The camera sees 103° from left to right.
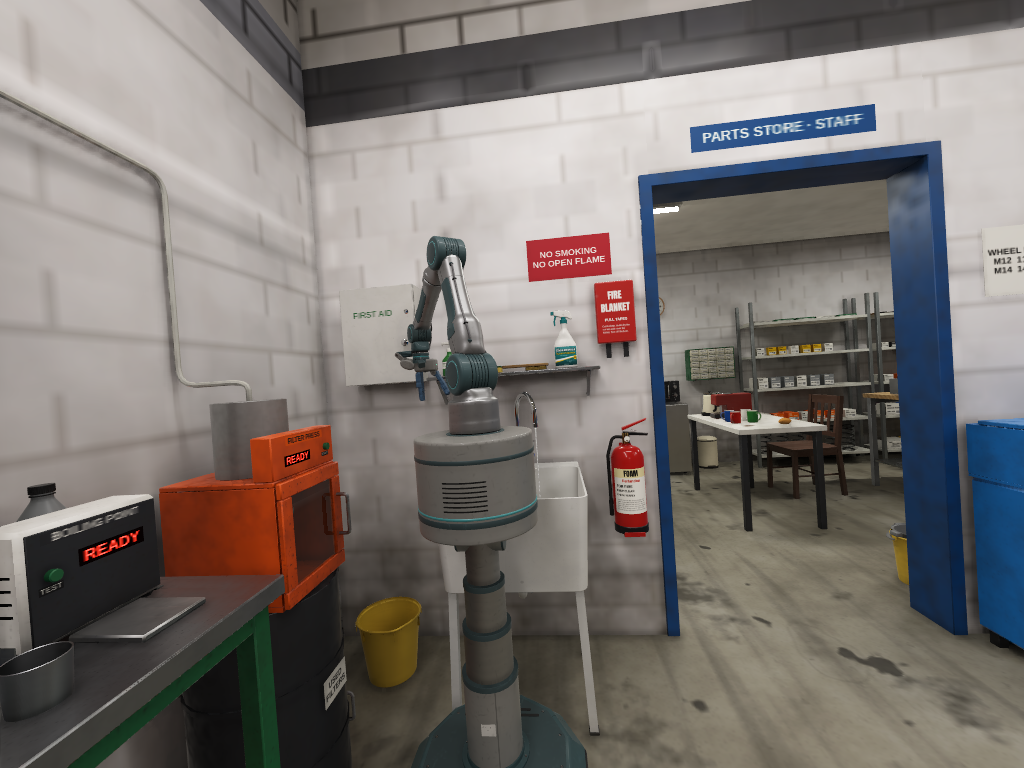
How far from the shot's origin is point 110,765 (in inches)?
40.83

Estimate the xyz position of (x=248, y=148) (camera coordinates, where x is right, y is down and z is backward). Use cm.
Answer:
(-108.1, -96.6, -168.0)

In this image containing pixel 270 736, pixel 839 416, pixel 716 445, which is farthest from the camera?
pixel 716 445

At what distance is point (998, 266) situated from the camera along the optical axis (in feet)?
5.887

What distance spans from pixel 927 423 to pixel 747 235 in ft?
12.147

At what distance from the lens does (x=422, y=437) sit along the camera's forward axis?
117.6cm

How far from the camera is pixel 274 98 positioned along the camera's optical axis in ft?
6.131

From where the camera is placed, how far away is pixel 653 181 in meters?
1.924

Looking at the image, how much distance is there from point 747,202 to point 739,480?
9.367ft

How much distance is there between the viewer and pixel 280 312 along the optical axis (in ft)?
5.939

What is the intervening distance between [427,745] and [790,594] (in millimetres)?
2046

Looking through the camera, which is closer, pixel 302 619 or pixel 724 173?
pixel 302 619

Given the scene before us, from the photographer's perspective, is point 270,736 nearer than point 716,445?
Yes

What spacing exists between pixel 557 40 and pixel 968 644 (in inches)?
129.73

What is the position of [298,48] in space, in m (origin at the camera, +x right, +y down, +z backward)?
(-1.089, -1.711, -2.088)

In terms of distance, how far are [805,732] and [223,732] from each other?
1.814m

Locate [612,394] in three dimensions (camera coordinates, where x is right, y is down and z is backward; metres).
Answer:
(0.485, 0.051, -1.977)

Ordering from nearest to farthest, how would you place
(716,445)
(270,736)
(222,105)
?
1. (270,736)
2. (222,105)
3. (716,445)

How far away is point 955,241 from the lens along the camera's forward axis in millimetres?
1813

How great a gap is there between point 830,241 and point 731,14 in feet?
14.724

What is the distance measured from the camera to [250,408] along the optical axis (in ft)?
3.844

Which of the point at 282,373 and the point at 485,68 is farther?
the point at 485,68

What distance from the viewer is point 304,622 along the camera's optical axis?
115.3 centimetres
